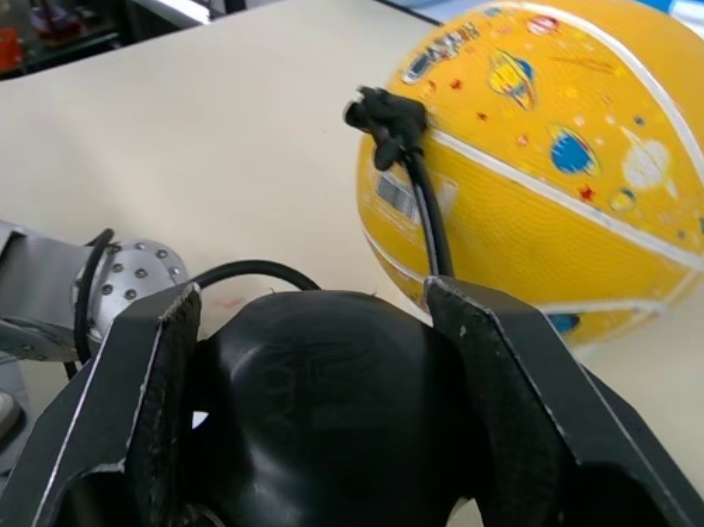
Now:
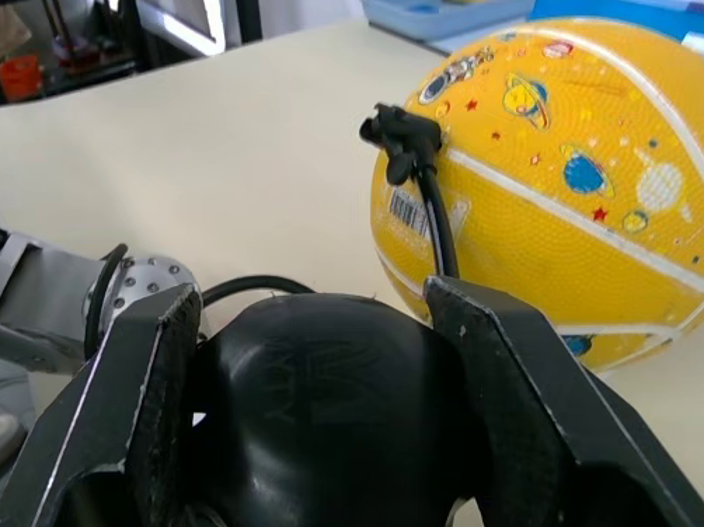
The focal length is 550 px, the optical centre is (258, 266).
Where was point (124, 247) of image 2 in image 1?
[110, 232]
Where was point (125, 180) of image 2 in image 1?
[109, 159]
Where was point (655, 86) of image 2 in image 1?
[643, 61]
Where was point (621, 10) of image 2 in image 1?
out of view
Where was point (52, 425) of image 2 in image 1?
on the gripper
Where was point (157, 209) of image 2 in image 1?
[143, 189]
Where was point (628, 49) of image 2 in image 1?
[617, 23]
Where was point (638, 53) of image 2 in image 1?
[627, 27]
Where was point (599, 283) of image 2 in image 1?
[585, 262]
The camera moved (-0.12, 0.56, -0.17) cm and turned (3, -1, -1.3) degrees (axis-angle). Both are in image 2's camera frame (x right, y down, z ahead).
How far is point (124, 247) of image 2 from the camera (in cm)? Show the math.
Match in image 1: (110, 232)
Lens distortion: small
With the camera's turn undone = (110, 232) rotated by (-3, 1, 1.3) degrees = (121, 258)
Disparity in y = 258 − 247 = 11 px
Pixels from centre = 258 − 266 = -8 px
Depth = (focal length × move down − pixels from centre × move ahead) ÷ disparity = (550 × 0.56 − (-8) × (-0.17)) ÷ 11 = (308 − 1.36) ÷ 11 = 306.64 ÷ 11 = 27.9 cm
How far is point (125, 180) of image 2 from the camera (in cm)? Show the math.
Match in image 1: (109, 159)
Lens distortion: small
With the camera's turn undone = (109, 159) rotated by (-3, 1, 1.3) degrees = (123, 186)
Disparity in y = 186 − 180 = 6 px, too small to triangulate
Estimated depth ≈ 52.0 cm
